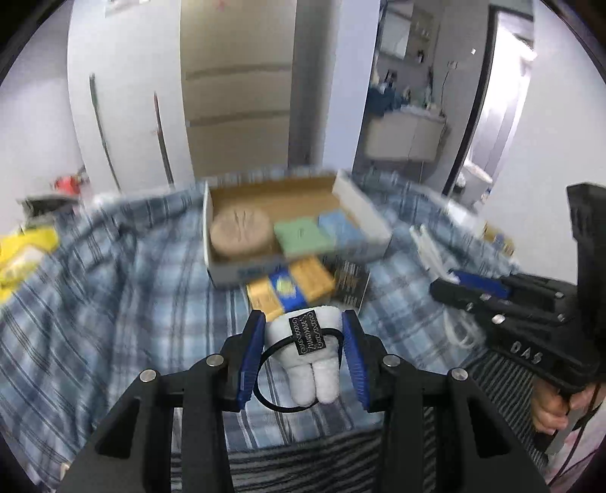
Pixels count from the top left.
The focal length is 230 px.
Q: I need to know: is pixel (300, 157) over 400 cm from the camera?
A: no
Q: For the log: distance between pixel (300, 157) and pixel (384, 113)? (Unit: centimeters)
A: 69.0
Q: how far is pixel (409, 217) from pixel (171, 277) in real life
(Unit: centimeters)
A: 39.5
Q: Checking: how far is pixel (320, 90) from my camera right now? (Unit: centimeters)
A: 113.4
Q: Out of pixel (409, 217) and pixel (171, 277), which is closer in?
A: pixel (171, 277)
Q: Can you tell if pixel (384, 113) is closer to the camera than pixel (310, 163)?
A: yes
